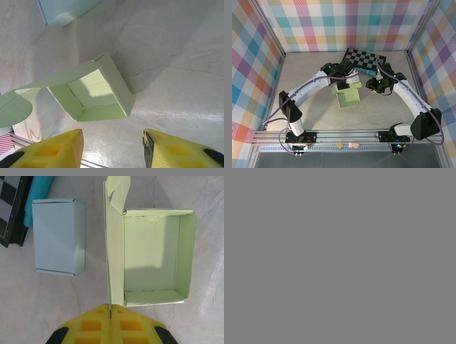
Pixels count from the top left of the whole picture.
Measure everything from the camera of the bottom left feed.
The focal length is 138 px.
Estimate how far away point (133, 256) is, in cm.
25.6
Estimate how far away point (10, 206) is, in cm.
30.7
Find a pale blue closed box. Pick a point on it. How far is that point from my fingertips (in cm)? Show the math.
Where the fingertips would meet: at (111, 312), depth ≈ 9.3 cm
Pale blue closed box: at (59, 237), depth ≈ 28.2 cm
Ahead = object depth − fingertip depth = 28.2 − 9.3 = 18.9 cm
Right of the fingertips ≈ -10.6 cm
Down from the fingertips ≈ -8.3 cm
Straight-line distance = √(ahead² + right² + down²) = √(18.9² + (-10.6)² + (-8.3)²) = 23.2 cm
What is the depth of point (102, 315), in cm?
7.5
